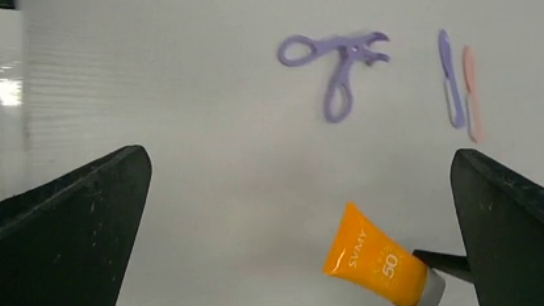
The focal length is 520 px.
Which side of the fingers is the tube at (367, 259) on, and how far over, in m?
Right by 0.034 meters
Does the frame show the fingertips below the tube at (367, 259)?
No
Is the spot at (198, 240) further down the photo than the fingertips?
Yes
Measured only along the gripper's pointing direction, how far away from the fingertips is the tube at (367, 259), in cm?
3.7 centimeters
